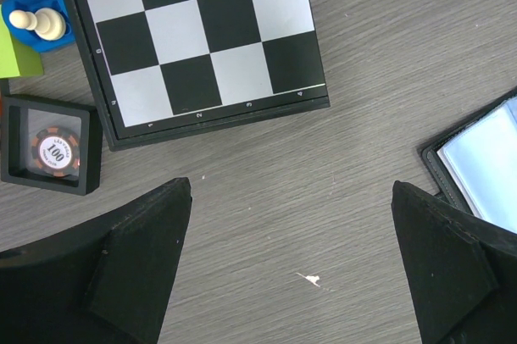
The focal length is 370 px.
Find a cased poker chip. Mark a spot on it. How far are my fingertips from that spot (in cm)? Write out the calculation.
Where the fingertips would meet: pixel (288, 186), depth ~ 14.9 cm
Cased poker chip: pixel (55, 141), depth ~ 28.9 cm
Forward = object depth - fingertip depth = 28.9 - 14.9 = 14.0 cm
Right of the fingertips ~ -18.9 cm
Down from the fingertips ~ -1.9 cm
Total distance = sqrt(forward**2 + right**2 + down**2) = sqrt(14.0**2 + (-18.9)**2 + (-1.9)**2) = 23.6 cm
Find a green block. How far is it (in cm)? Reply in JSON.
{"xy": [13, 60], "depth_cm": 26.3}
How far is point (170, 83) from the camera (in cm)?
24.9
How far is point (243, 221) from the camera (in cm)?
30.8
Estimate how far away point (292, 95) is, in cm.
24.8
